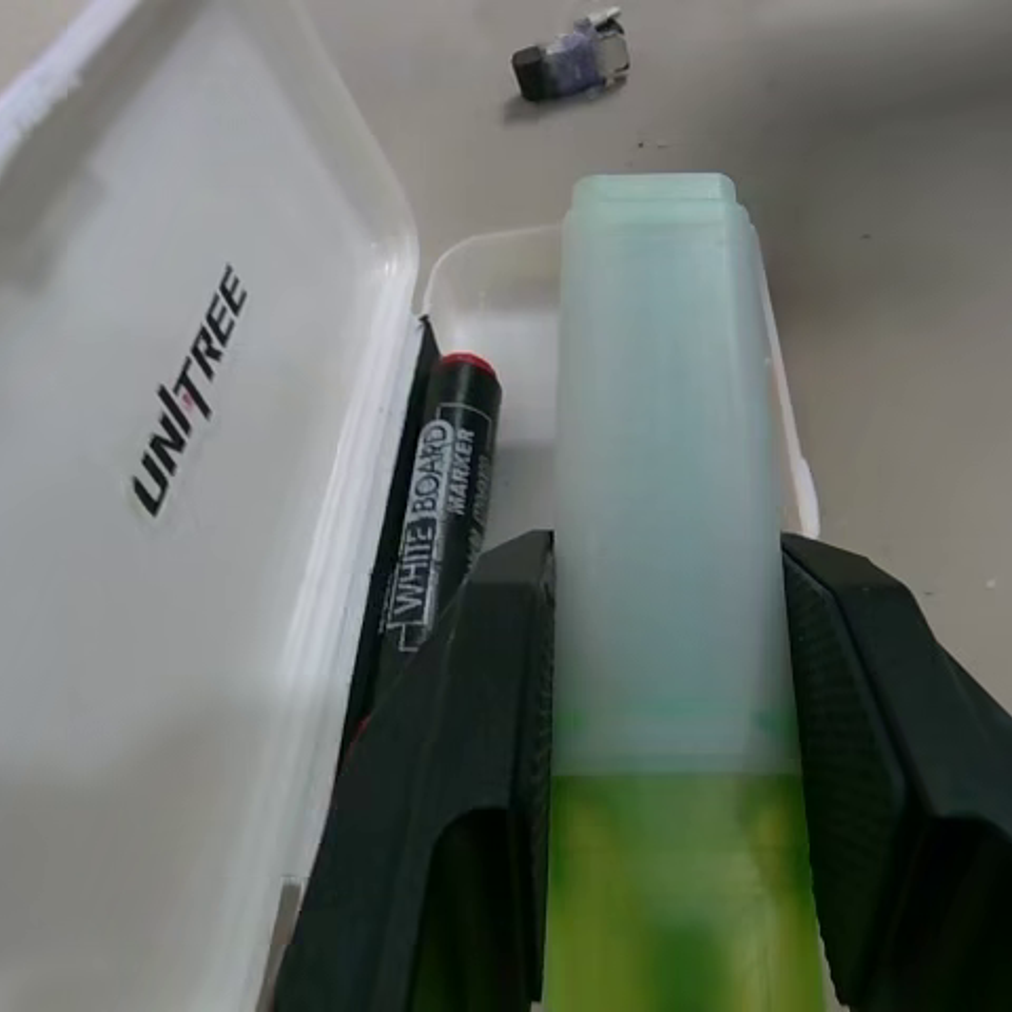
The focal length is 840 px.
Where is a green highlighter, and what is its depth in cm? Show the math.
Pixel: (663, 610)
Edges: (557, 592), (783, 592)
Span in pixels = 783 − 557 = 226 px
True span ≈ 2.4 cm
Distance from the camera = focal length × true span ÷ span in pixels = 840 × 2.4 ÷ 226 = 8.9 cm
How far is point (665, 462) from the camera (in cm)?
9.6
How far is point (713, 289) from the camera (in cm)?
11.0
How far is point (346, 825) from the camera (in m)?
0.06
